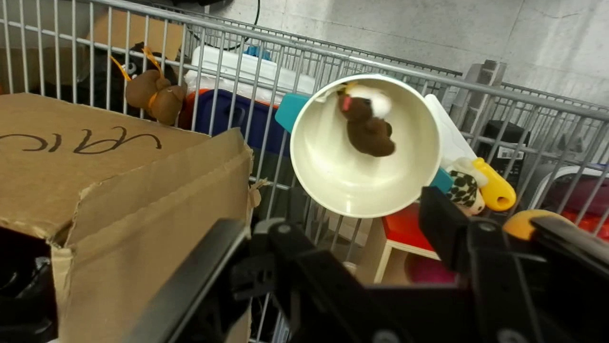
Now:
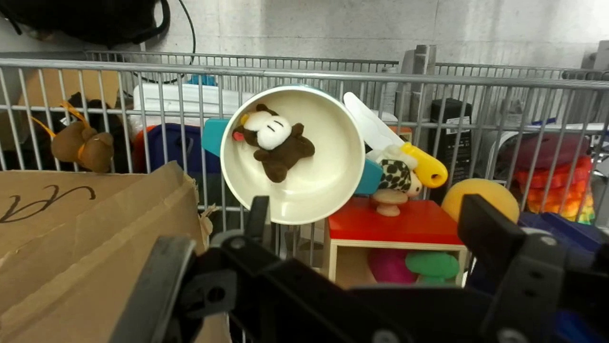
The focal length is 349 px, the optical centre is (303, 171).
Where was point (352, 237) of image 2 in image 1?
[408, 241]
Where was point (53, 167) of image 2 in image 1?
[120, 110]
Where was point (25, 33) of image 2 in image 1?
out of view
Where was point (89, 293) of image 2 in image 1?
[149, 240]
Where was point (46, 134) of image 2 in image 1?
[118, 77]
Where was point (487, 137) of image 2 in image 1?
[539, 170]
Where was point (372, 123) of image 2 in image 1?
[448, 131]
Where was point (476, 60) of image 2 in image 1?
[543, 87]
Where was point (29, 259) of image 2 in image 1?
[107, 194]
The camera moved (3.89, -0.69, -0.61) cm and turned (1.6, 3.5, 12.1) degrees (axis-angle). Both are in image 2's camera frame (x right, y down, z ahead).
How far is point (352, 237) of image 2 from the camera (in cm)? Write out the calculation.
Same point in image 1: (408, 241)
Lens distortion: small
Without the rotation = (408, 241) rotated by (-1.6, -3.5, -12.1) degrees = (399, 229)
Shift in x = 399 - 352 = 47 px
Pixels from centre = 399 - 303 = 96 px
Depth = (focal length * move right - pixels from centre * move ahead) / shift = (349 * 3.89 - 96 * (-0.61)) / 47 = (1357.61 - (-58.56)) / 47 = 1416.17 / 47 = 30.1 cm
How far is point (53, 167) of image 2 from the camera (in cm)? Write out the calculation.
Same point in image 1: (120, 110)
Lens distortion: small
Without the rotation = (120, 110) rotated by (-1.6, -3.5, -12.1) degrees = (84, 161)
Shift in x = 84 - 53 = 31 px
Pixels from centre = 84 - 303 = -219 px
Depth = (focal length * move right - pixels from centre * move ahead) / shift = (349 * 3.89 - (-219) * (-0.61)) / 31 = (1357.61 - 133.59) / 31 = 1224.02 / 31 = 39.5 cm
